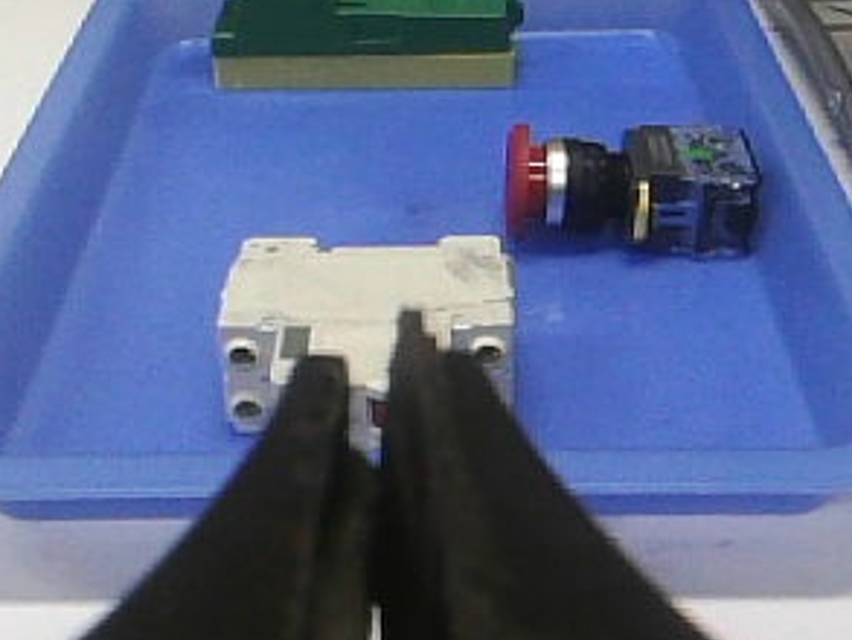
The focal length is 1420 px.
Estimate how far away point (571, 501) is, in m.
0.09
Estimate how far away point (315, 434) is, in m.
0.10
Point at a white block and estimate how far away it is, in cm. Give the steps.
Position in the image: (362, 324)
Edge pixels: (222, 341), (513, 341)
Apparent span = 513 - 222 = 291 px
True span ≈ 7.5 cm
Depth = focal length · true span / apparent span = 1420 · 7.5 / 291 = 36.6 cm
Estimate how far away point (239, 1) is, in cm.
54.7
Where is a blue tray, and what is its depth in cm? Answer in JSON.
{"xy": [39, 225], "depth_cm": 44.3}
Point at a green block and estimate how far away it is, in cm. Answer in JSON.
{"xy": [350, 27], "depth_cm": 54.8}
